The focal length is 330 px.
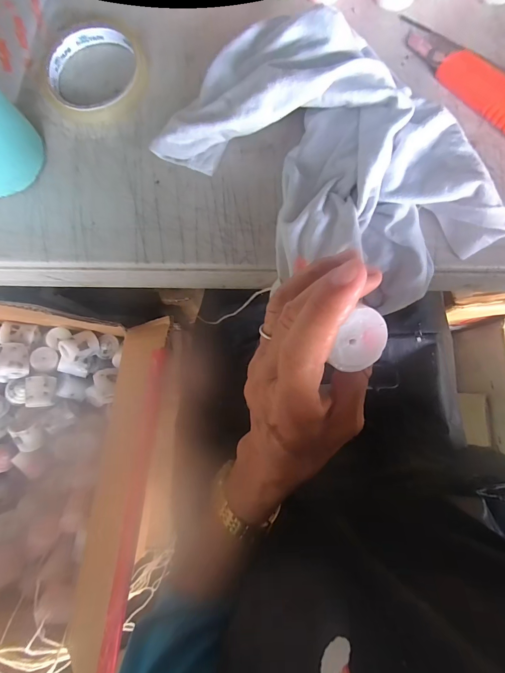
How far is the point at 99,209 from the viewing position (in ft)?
0.860

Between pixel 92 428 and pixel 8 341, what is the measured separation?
0.569ft

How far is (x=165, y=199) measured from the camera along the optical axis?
26.3cm

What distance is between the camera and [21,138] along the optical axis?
0.247m

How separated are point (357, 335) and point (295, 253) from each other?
0.333ft

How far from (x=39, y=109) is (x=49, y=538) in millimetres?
500

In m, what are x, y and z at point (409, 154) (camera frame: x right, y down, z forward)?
(0.109, -0.126, 0.227)

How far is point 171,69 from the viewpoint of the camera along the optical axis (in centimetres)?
27.7

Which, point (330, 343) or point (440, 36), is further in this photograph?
point (440, 36)

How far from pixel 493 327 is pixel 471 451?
0.975 ft

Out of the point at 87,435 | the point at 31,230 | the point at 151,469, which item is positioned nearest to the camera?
the point at 31,230

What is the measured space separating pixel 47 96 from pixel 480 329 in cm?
69.0

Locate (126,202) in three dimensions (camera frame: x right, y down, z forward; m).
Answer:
(-0.101, -0.108, 0.262)

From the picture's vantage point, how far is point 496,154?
0.253 m

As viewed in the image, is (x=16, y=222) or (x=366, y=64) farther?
(x=16, y=222)

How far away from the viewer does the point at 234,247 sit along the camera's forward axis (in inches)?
10.00

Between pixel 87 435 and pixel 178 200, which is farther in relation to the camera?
pixel 87 435

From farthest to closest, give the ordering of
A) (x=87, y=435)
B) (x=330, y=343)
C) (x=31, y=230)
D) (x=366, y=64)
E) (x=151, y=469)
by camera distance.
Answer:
(x=87, y=435) → (x=151, y=469) → (x=31, y=230) → (x=366, y=64) → (x=330, y=343)

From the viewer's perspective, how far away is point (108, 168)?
26.9 cm

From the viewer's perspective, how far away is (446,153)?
0.741 feet

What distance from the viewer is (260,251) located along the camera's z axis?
253mm

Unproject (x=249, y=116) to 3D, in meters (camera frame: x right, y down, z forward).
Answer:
(-0.002, -0.155, 0.231)
